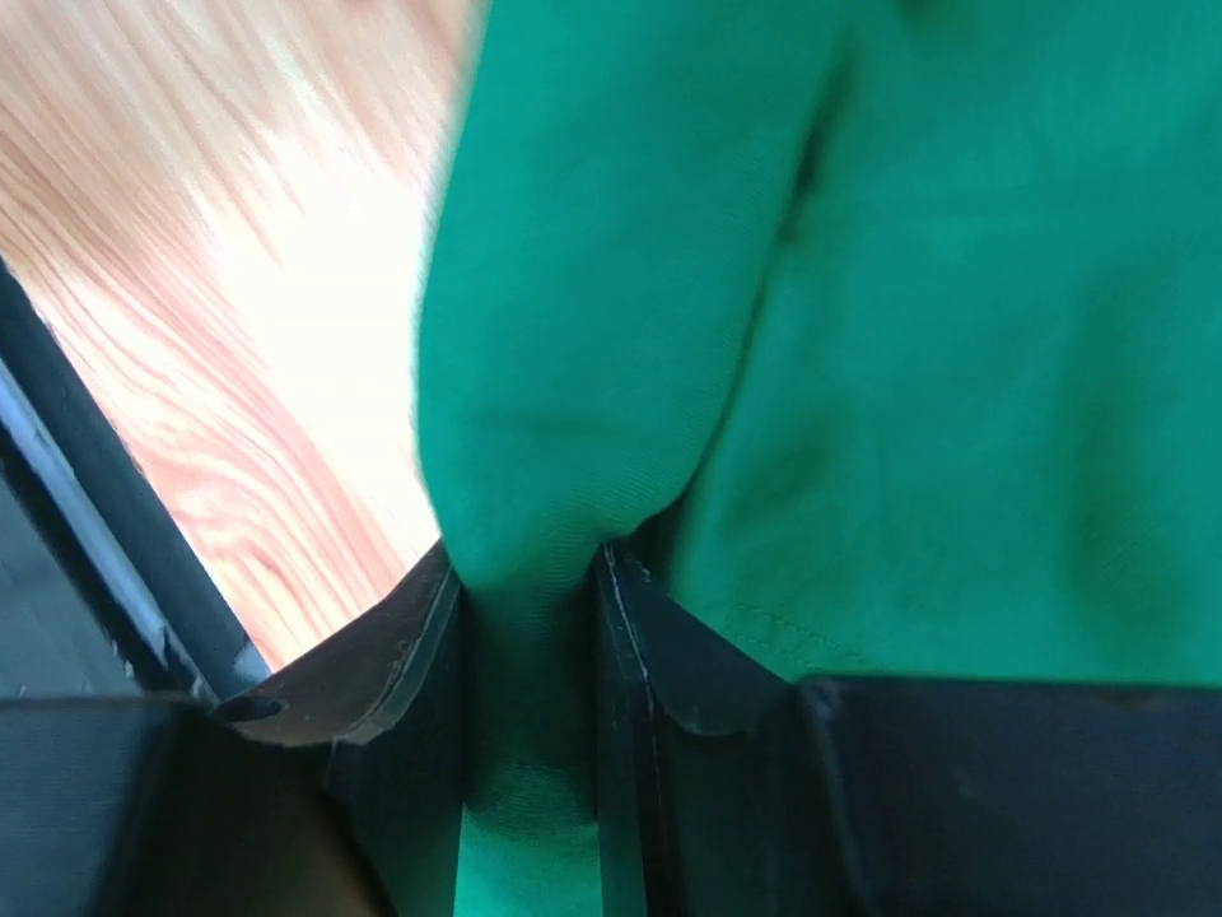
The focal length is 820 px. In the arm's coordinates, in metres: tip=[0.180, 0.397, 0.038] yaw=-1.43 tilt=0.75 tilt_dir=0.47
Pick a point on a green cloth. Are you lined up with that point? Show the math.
Green cloth: pixel (892, 282)
Where the gripper would land if lowered vertically: (526, 550)
Error right in the picture ≈ 0.061 m
Error up in the picture ≈ 0.047 m
Picture right, in the arm's axes = (cos(yaw), sin(yaw)) = (cos(-1.43), sin(-1.43)) = (0.140, -0.990)
Picture up, in the arm's axes = (-sin(yaw), cos(yaw)) = (0.990, 0.140)
Move = error right × picture right + error up × picture up = 0.061 × (0.140, -0.990) + 0.047 × (0.990, 0.140) = (0.055, -0.054) m
New position = tip + move = (0.180, 0.397) + (0.055, -0.054) = (0.235, 0.343) m
Length of the move = √(0.055² + (-0.054)²) = 0.077 m
Lined up (within 0.02 m)? 0.077 ≥ 0.02, so no
